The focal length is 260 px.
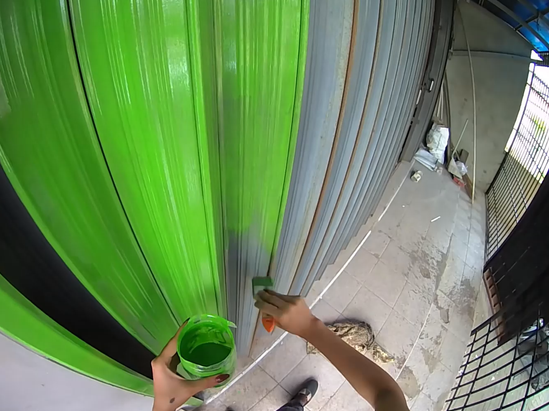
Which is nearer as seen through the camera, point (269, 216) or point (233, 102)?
point (233, 102)

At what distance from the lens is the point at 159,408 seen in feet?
0.783

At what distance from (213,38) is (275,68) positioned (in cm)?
8.4

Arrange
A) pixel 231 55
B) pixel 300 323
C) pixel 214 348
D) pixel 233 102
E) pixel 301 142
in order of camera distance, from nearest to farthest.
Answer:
1. pixel 231 55
2. pixel 233 102
3. pixel 214 348
4. pixel 300 323
5. pixel 301 142

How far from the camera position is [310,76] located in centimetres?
40.1

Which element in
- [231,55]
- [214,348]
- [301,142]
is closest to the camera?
[231,55]

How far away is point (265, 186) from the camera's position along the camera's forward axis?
16.30 inches

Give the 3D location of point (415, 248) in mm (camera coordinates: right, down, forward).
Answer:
(1200, 334, 1870)

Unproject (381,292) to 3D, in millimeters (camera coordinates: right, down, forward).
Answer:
(744, 568, 1548)

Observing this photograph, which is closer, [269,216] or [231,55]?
[231,55]

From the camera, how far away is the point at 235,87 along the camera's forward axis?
0.299 meters

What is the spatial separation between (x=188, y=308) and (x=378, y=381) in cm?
39.6

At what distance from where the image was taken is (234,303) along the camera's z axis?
0.701 metres

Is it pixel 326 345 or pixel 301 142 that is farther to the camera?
pixel 301 142

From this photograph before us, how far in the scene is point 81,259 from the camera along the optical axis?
0.607 ft

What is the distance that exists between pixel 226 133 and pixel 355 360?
449 mm

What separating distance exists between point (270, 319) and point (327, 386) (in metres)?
1.069

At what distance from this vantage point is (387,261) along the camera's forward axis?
1.742 metres

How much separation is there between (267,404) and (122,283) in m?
1.161

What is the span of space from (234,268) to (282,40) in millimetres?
479

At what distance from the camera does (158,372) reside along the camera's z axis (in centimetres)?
26.4

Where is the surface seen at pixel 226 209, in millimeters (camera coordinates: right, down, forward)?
(-84, 8, 439)

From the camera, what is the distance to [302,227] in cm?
67.3
